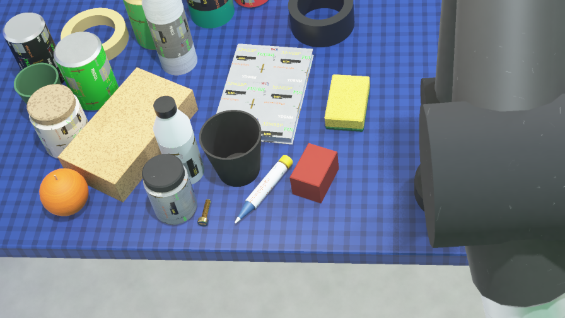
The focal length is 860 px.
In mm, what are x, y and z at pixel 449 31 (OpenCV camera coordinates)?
(174, -133, 897)

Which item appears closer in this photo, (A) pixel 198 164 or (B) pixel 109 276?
(A) pixel 198 164

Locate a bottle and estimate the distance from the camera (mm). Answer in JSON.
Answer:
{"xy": [177, 136], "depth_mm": 1177}

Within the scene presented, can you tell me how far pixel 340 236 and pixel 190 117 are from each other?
32.0 centimetres

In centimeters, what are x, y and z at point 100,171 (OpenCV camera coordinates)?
(-26.1, 1.8, 123.6)

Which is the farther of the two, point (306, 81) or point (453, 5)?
point (306, 81)

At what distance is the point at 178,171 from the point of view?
3.807 ft

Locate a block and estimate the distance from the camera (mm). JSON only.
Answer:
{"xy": [314, 173], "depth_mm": 1199}

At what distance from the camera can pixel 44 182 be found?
1.223m

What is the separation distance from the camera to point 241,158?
1183 mm

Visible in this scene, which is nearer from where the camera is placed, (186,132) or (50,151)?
(186,132)

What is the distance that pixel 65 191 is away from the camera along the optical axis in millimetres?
1209

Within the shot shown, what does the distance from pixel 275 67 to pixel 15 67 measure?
1.467ft

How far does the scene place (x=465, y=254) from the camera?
3.765ft

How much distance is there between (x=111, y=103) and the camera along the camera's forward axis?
1.312 meters

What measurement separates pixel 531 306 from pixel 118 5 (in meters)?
1.182

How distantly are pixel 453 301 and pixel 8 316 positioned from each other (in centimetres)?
98.9

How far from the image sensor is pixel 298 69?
135.6 centimetres

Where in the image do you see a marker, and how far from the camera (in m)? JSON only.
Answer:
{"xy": [265, 186], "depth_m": 1.226}

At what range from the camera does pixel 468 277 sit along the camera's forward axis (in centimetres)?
187.1
